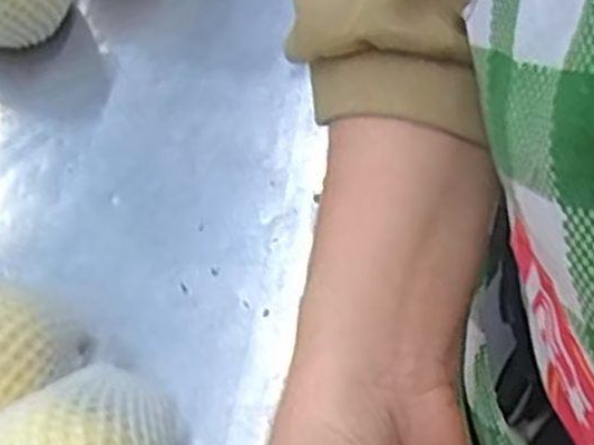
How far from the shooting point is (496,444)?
1.186 ft

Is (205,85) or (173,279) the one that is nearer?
(173,279)

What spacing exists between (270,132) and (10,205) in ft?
0.558

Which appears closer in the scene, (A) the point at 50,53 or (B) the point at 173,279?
(B) the point at 173,279

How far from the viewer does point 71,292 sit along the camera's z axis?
1.706 ft

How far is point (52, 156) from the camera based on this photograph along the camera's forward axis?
0.569 metres

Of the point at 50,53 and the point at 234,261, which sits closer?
the point at 234,261

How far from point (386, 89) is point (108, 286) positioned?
0.280m

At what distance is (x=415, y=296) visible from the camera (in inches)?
10.95

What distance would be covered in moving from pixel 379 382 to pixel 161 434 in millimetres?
198

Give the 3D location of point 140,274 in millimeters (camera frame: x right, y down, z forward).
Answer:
(-94, 31, 529)

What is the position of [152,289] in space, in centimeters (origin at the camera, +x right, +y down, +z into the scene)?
(-8.6, 4.0, 52.4)

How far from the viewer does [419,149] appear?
291 millimetres

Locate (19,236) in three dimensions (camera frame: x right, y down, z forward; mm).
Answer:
(-169, 8, 537)

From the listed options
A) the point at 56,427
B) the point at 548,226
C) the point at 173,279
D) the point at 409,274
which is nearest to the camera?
the point at 548,226

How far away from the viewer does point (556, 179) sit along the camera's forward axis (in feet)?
0.654

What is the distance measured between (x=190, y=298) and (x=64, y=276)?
7.6 cm

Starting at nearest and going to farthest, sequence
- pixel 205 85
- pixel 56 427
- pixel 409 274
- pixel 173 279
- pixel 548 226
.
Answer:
pixel 548 226 < pixel 409 274 < pixel 56 427 < pixel 173 279 < pixel 205 85

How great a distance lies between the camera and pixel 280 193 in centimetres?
55.3

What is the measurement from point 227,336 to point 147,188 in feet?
0.383

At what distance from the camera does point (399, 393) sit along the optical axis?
261 millimetres

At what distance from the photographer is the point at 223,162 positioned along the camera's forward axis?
56.5 centimetres

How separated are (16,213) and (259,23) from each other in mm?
216
